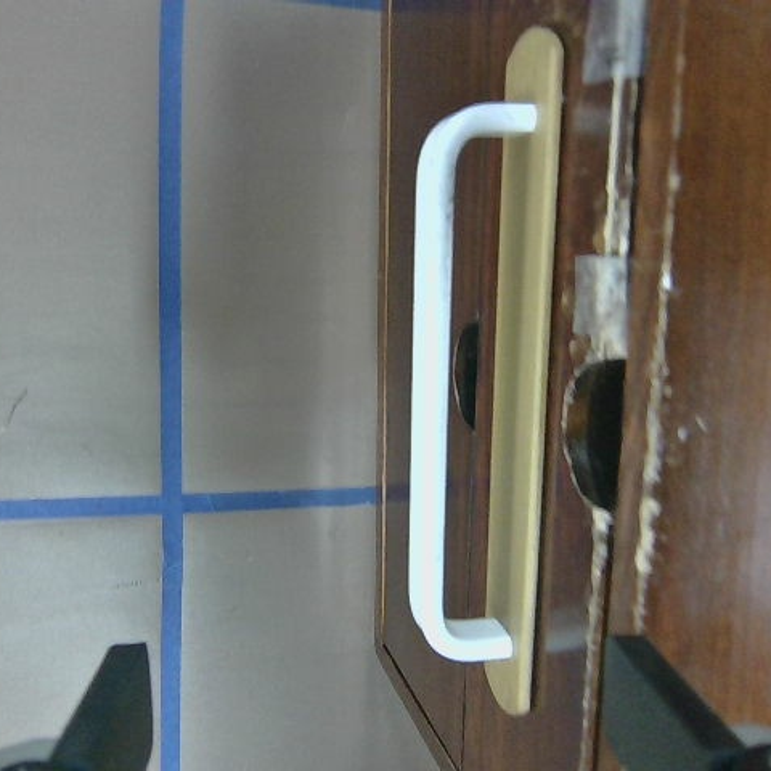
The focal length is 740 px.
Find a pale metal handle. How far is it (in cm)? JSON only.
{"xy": [500, 635], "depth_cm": 23.5}
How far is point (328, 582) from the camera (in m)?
0.398
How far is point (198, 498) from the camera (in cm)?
37.4
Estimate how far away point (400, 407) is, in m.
0.358
